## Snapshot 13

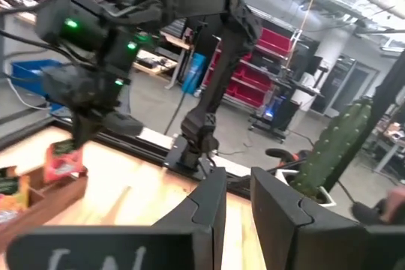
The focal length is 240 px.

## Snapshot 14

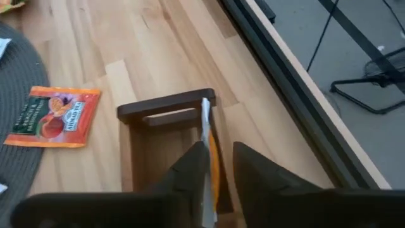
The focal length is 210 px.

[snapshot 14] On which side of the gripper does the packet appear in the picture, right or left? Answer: left
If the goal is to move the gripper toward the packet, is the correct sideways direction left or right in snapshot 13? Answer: left
